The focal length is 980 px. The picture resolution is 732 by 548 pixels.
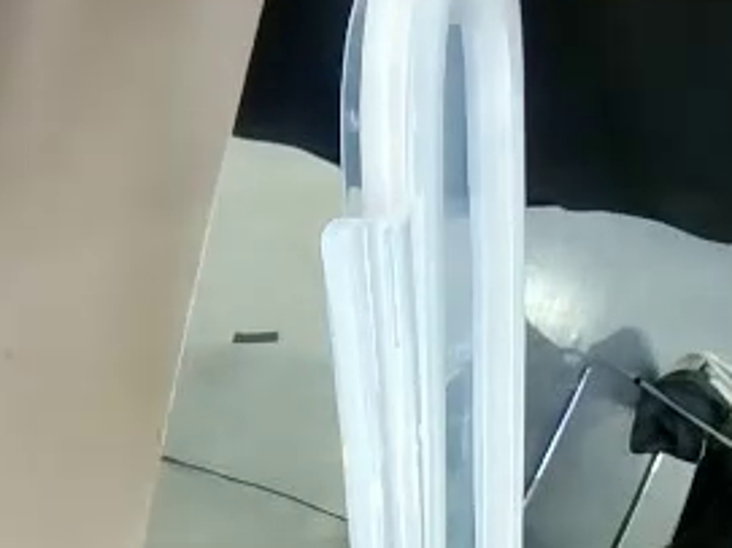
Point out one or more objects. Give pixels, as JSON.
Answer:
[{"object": "clear lid", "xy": [428, 322]}]

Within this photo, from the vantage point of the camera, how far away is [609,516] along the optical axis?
2407 mm

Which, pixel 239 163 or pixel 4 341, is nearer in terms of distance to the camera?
pixel 4 341

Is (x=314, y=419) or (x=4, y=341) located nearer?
(x=4, y=341)

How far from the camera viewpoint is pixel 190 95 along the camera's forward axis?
47.7 cm

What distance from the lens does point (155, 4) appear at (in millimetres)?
453

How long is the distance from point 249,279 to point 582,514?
1.18 m

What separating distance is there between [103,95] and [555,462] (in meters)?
1.91

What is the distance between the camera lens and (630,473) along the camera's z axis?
2.41 meters

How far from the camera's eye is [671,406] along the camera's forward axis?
2.01m

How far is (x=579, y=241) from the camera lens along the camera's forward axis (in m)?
2.06

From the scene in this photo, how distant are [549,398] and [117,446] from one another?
1.73 metres

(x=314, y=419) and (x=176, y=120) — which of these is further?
(x=314, y=419)

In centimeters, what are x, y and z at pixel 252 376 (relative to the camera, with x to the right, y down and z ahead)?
(-19.3, 17.4, 165.2)

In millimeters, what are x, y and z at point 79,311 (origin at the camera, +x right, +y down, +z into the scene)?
(-140, 17, 464)

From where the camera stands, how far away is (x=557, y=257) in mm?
2030

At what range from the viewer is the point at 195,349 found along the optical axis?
1568mm

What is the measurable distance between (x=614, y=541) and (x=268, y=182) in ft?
4.80
